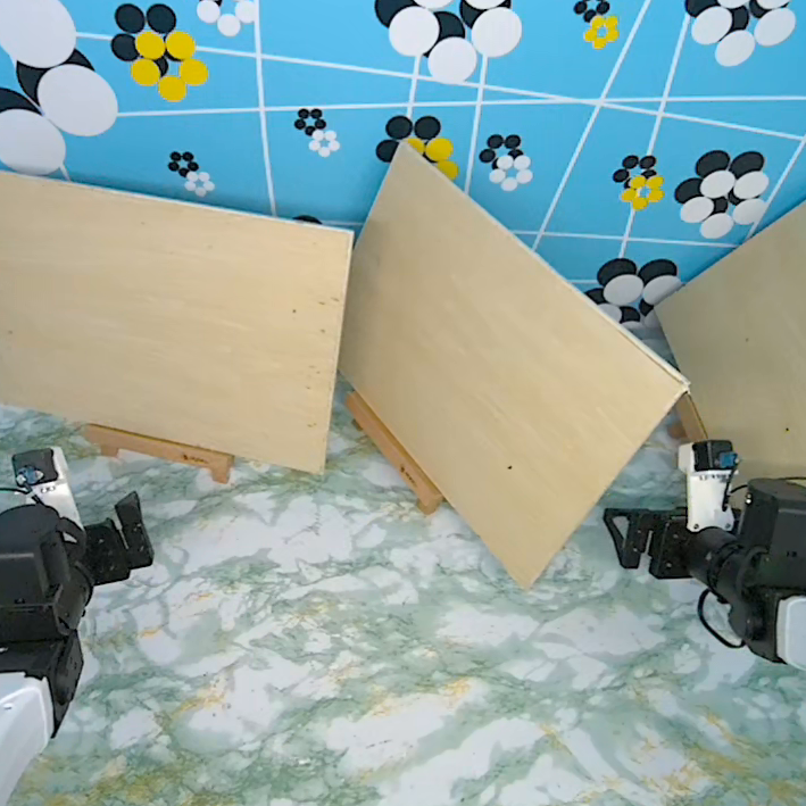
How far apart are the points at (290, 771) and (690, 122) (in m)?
0.87
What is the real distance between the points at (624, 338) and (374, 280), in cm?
34.0
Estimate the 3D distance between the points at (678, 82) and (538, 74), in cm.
16.4
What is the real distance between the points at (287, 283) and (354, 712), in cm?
45.9
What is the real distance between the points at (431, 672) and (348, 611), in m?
0.12
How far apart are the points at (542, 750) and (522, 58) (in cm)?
75.6
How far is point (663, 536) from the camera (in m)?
0.85
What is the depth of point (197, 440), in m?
1.04
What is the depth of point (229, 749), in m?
0.86
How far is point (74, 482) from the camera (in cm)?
107.4
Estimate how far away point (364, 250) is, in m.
1.04
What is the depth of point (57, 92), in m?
0.98
